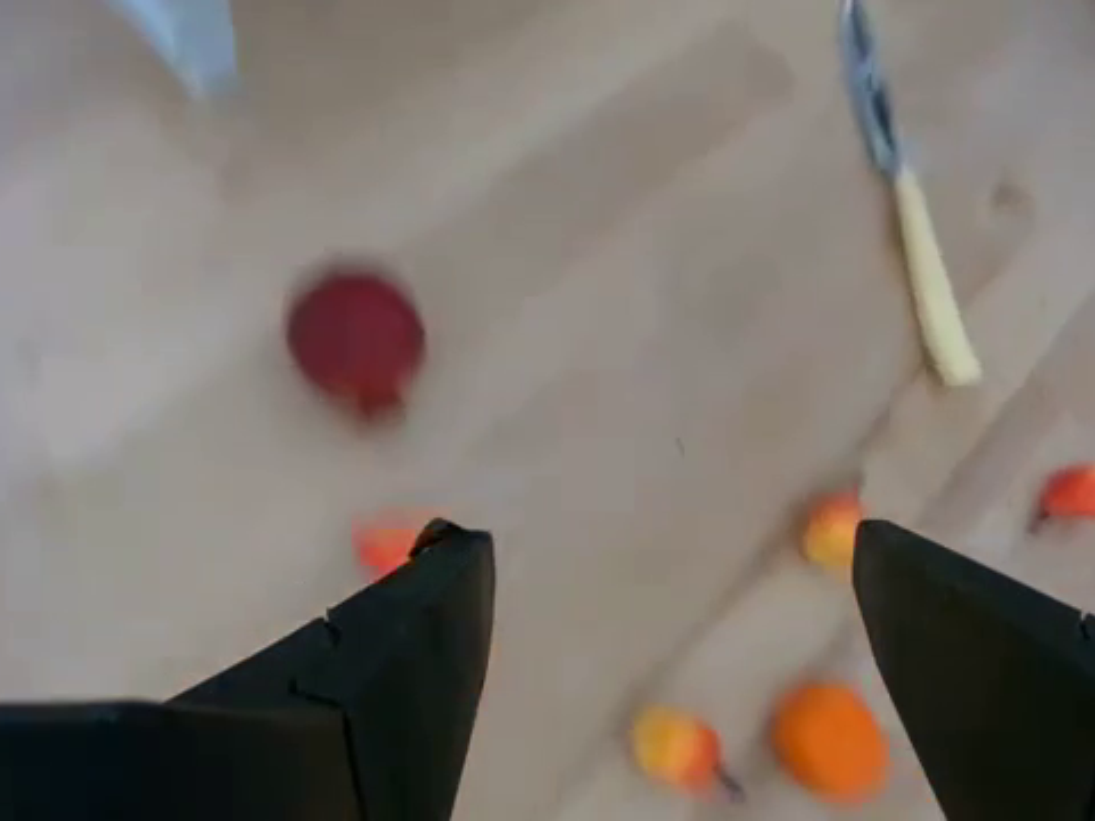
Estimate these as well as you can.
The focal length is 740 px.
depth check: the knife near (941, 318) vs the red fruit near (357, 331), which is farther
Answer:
The knife is further away.
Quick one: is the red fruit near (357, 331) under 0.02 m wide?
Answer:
No
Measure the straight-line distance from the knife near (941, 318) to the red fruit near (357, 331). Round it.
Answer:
roughly 0.26 m
